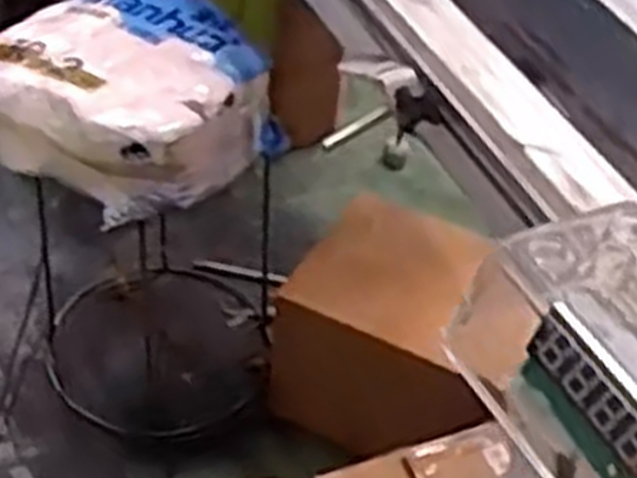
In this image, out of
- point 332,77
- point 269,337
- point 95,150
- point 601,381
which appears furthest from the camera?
point 332,77

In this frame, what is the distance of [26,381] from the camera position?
67.82 inches

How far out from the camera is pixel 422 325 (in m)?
1.556

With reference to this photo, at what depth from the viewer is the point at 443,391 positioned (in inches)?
63.44

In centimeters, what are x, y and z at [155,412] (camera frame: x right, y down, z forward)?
(-24.2, 25.9, 169.0)

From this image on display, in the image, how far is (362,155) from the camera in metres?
2.168

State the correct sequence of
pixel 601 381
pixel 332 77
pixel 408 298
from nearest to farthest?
pixel 601 381, pixel 408 298, pixel 332 77

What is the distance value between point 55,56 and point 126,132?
6.81 inches

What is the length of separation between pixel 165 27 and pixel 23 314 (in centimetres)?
58.6

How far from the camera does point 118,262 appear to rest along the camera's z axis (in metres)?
1.912

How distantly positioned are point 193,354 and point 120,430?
18.5 cm

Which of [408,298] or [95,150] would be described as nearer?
[95,150]

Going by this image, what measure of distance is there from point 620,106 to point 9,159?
2.592ft

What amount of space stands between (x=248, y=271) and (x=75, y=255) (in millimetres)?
295

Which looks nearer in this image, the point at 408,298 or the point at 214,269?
the point at 408,298

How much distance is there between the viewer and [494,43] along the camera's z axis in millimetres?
1094

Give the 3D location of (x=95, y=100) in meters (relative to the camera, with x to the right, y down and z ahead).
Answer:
(-0.267, -0.166, 1.362)

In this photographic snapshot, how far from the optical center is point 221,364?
1778mm

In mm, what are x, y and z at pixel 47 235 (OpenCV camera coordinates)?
(-463, -7, 1937)

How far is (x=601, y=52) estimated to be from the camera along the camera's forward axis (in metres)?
1.086

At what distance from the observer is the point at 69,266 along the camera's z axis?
1902mm

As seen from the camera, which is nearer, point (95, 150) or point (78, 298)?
point (95, 150)

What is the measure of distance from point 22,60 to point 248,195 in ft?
2.729
